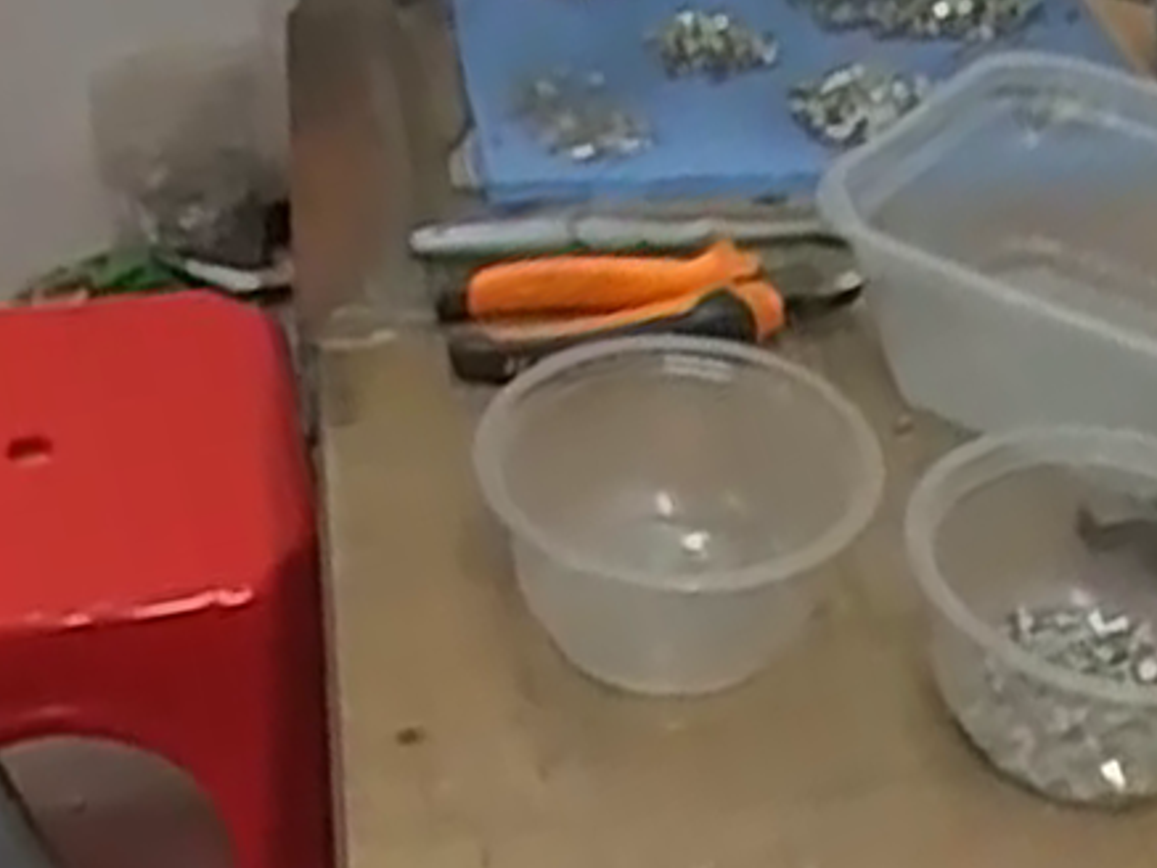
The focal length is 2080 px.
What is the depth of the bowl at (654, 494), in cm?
62.4
